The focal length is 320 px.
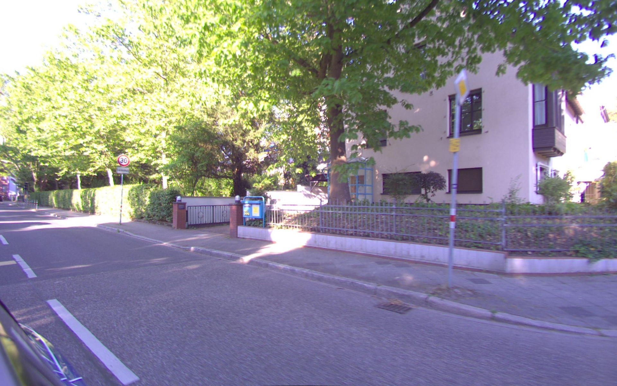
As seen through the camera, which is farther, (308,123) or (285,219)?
(285,219)

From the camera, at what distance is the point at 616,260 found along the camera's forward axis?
5.61 meters

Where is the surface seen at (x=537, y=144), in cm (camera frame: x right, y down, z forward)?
(887, -176, 1217)

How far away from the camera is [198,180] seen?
59.2 ft

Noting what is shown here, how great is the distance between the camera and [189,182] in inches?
748

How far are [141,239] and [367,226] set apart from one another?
26.2 feet

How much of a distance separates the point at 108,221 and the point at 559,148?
2230cm

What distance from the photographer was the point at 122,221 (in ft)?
58.7

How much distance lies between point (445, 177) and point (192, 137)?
459 inches

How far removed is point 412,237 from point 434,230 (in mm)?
724

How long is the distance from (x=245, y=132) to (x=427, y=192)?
33.6 ft

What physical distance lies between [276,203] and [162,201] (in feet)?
25.9

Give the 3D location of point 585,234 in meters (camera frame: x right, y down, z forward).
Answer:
(6.00, 0.88, 6.84)

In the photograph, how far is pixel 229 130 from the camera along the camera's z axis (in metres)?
17.7

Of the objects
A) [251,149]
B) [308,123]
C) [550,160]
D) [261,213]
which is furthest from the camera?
[251,149]

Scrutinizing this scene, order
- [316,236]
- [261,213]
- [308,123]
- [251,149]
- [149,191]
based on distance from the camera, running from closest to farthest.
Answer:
1. [316,236]
2. [308,123]
3. [261,213]
4. [149,191]
5. [251,149]

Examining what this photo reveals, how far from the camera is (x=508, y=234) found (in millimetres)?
6521

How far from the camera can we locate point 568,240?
6.21 m

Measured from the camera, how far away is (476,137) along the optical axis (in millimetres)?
13327

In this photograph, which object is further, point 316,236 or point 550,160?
point 550,160

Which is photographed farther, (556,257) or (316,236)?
(316,236)

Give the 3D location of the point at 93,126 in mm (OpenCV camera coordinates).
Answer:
(-16862, -5137, 25769)

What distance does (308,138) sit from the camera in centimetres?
1402
